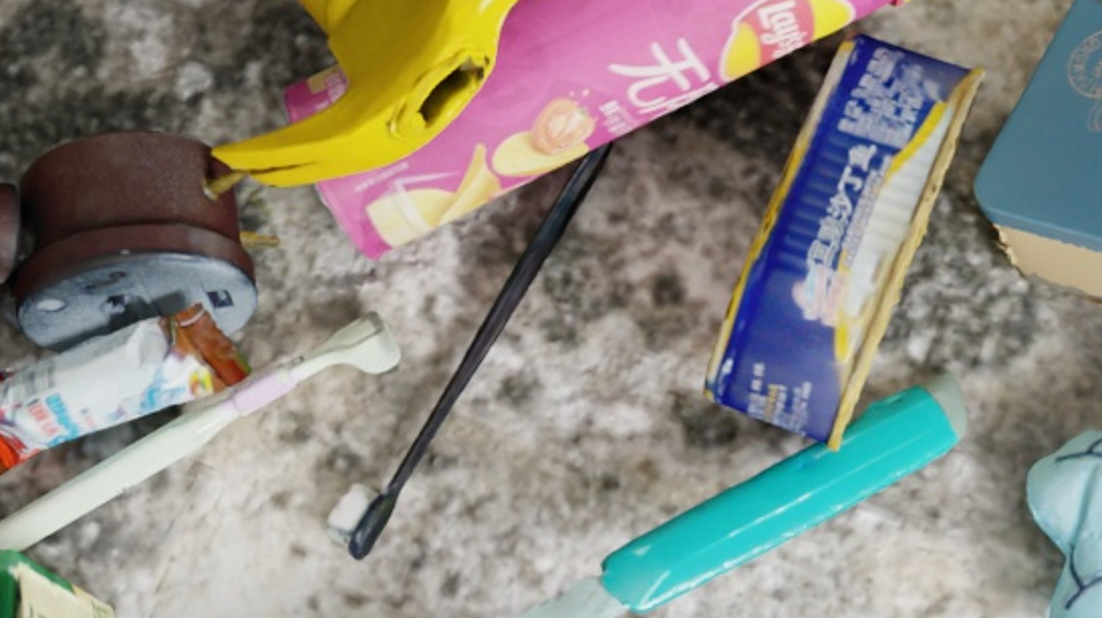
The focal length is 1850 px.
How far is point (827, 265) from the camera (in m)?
0.604
